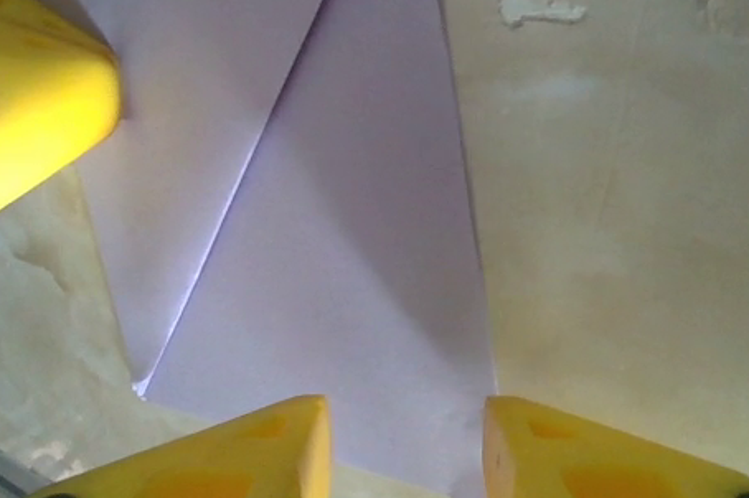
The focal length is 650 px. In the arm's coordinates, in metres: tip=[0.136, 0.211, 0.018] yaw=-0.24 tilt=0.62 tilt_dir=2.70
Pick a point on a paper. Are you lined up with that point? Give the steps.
Paper: at (335, 284)
Where the gripper would land if lowered straight down: (447, 391)
Gap right in the picture ≈ -0.022 m
Gap up in the picture ≈ 0.012 m
Picture right, in the arm's axes = (cos(yaw), sin(yaw)) = (cos(-0.24), sin(-0.24)) = (0.971, -0.238)
Picture up, in the arm's axes = (-sin(yaw), cos(yaw)) = (0.238, 0.971)
Move = gap right × picture right + gap up × picture up = -0.022 × (0.971, -0.238) + 0.012 × (0.238, 0.971) = (-0.019, 0.017) m
New position = tip + move = (0.136, 0.211) + (-0.019, 0.017) = (0.117, 0.228) m
Length of the move = √((-0.019)² + 0.017²) = 0.025 m
Lined up (within 0.02 m)? 0.025 ≥ 0.02, so no
